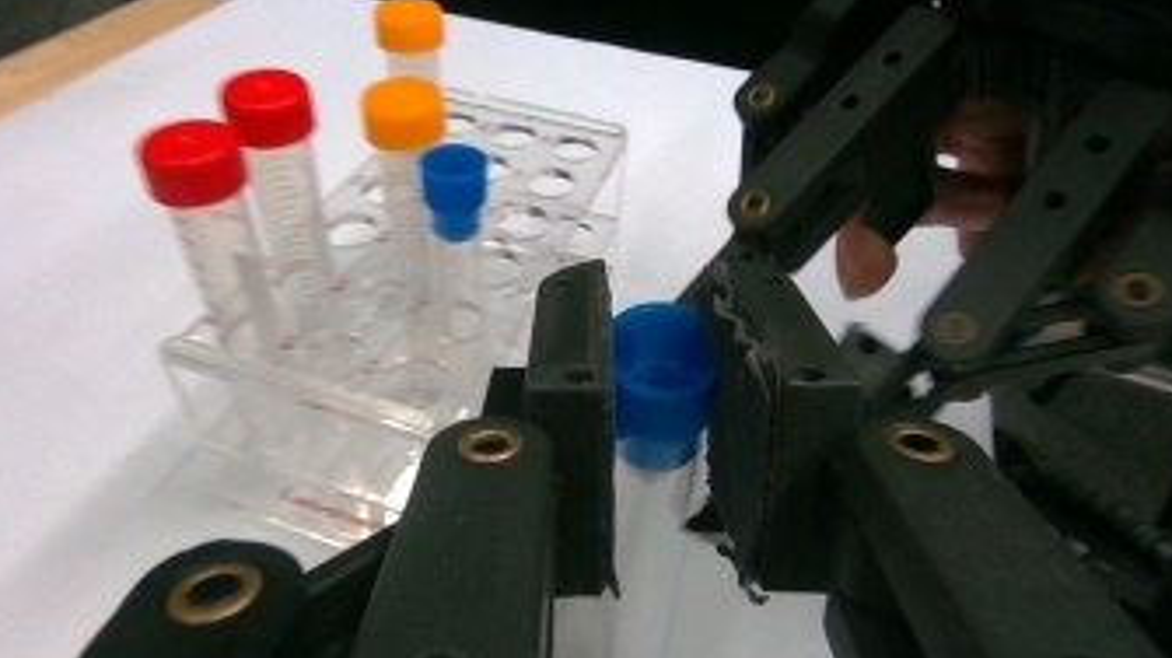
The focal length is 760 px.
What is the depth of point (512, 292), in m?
0.221
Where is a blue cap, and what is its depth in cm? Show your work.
Location: (453, 180)
Edge pixels: (454, 145), (454, 243)
Size in the image = 243 - 145 = 98 px
True size ≈ 2.4 cm
Distance from the camera = focal length * true size / size in the image = 760 * 2.4 / 98 = 18.6 cm
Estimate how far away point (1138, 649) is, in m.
0.048
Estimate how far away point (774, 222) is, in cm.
13.3
